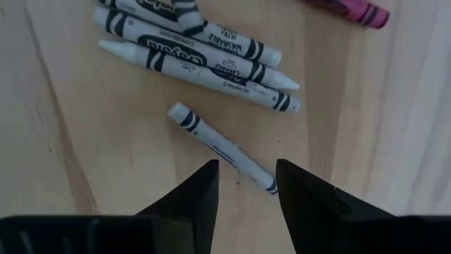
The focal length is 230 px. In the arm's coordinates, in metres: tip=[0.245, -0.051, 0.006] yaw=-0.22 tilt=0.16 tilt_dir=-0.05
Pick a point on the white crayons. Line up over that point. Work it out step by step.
White crayons: pixel (201, 60)
Where the gripper would land: (244, 155)
Gap right in the picture ≈ -0.021 m
Gap up in the picture ≈ 0.049 m
Picture right, in the arm's axes = (cos(yaw), sin(yaw)) = (cos(-0.22), sin(-0.22)) = (0.976, -0.218)
Picture up, in the arm's axes = (-sin(yaw), cos(yaw)) = (0.218, 0.976)
Move = gap right × picture right + gap up × picture up = -0.021 × (0.976, -0.218) + 0.049 × (0.218, 0.976) = (-0.010, 0.052) m
Goal = tip + move = (0.245, -0.051) + (-0.010, 0.052) = (0.235, 0.001) m
Distance to move = √((-0.010)² + 0.052²) = 0.053 m
Lined up before the move (within 0.02 m)? 0.053 ≥ 0.02, so no
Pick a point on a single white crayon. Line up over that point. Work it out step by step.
Single white crayon: pixel (220, 147)
Where the gripper would land: (244, 155)
Gap right in the picture ≈ -0.013 m
Gap up in the picture ≈ 0.006 m
Picture right, in the arm's axes = (cos(yaw), sin(yaw)) = (cos(-0.22), sin(-0.22)) = (0.976, -0.218)
Picture up, in the arm's axes = (-sin(yaw), cos(yaw)) = (0.218, 0.976)
Move = gap right × picture right + gap up × picture up = -0.013 × (0.976, -0.218) + 0.006 × (0.218, 0.976) = (-0.011, 0.009) m
Goal = tip + move = (0.245, -0.051) + (-0.011, 0.009) = (0.234, -0.042) m
Distance to move = √((-0.011)² + 0.009²) = 0.014 m
Lined up before the move (within 0.02 m)? 0.014 < 0.02, so yes
